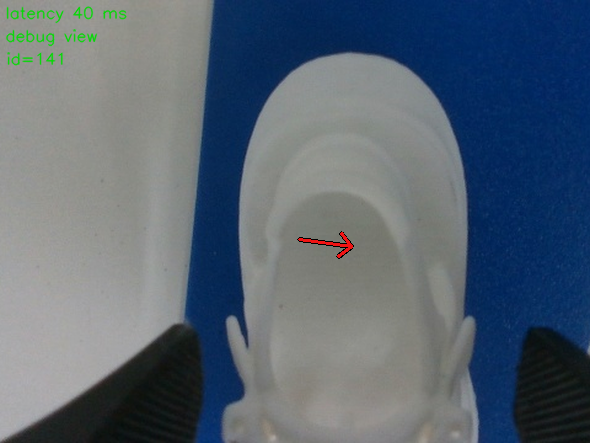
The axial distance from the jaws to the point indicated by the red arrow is 0.019 metres.
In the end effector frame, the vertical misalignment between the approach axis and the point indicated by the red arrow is 0.022 metres up.
